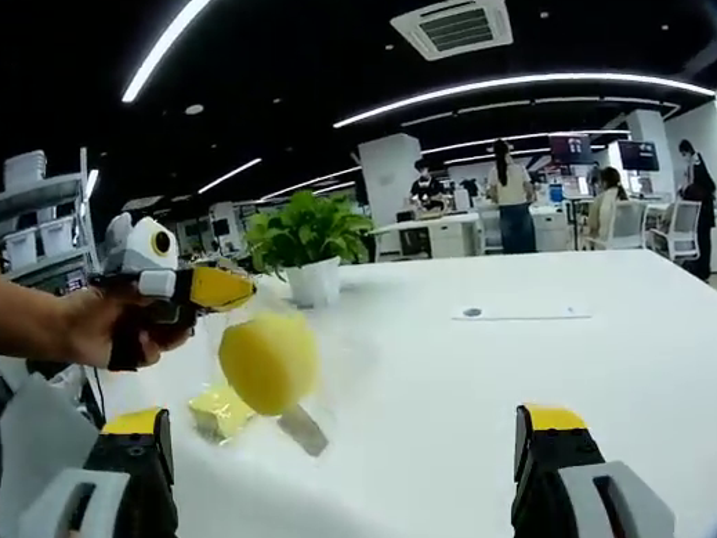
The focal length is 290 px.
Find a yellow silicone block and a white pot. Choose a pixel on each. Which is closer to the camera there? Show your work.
Yellow silicone block: pixel (265, 351), depth: about 17.7 cm
White pot: pixel (315, 282), depth: about 80.6 cm
Depths: 17.7 < 80.6
Closer: yellow silicone block
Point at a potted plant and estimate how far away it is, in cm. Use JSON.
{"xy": [315, 233], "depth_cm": 75.6}
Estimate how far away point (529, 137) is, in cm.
466.6
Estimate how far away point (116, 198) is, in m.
3.94
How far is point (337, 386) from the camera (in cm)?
41.5
